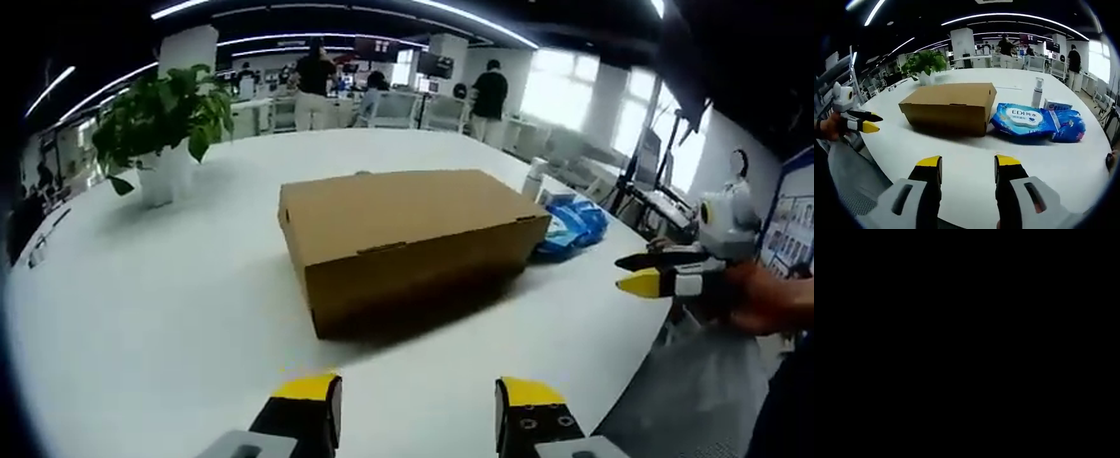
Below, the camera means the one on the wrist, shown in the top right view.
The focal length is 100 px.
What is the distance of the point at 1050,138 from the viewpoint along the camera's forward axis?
20.1cm

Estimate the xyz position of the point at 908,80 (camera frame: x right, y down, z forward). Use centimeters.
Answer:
(-89.6, -49.8, 127.3)

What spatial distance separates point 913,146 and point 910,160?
49 mm

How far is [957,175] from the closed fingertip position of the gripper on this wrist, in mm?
91

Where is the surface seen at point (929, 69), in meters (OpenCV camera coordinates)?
(-0.264, -0.304, 0.623)

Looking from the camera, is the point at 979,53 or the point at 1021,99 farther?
the point at 979,53

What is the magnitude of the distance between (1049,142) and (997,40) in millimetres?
6607

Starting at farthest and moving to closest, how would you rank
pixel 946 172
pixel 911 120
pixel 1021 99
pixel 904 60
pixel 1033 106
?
pixel 904 60
pixel 1021 99
pixel 911 120
pixel 1033 106
pixel 946 172

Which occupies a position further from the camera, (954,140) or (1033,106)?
(1033,106)

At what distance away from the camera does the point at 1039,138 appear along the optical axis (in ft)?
0.700

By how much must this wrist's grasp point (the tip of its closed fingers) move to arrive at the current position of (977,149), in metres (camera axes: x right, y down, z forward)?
(0.013, 0.031, 0.096)

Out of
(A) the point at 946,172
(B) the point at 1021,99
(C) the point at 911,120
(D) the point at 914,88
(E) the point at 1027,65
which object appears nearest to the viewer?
(A) the point at 946,172

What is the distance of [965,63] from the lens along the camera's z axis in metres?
4.099

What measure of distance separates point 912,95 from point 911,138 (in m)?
0.154

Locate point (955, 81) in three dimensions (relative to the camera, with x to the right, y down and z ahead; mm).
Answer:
(-83, -223, 698)

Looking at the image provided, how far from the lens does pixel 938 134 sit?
0.918 feet

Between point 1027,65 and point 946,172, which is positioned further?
point 1027,65

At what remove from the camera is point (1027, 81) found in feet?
1.907

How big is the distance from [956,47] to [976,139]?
5.973m

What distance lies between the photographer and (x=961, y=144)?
24.3 centimetres

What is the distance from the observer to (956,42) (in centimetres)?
465.0

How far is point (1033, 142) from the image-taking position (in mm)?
209

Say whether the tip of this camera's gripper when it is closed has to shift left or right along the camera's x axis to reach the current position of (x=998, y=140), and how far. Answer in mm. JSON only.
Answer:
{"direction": "right", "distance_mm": 67}

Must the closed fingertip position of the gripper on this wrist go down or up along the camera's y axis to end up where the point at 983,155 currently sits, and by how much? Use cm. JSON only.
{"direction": "down", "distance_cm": 4.0}

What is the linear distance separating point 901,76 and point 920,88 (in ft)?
9.301

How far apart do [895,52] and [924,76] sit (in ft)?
20.662

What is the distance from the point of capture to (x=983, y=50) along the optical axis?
4.702m
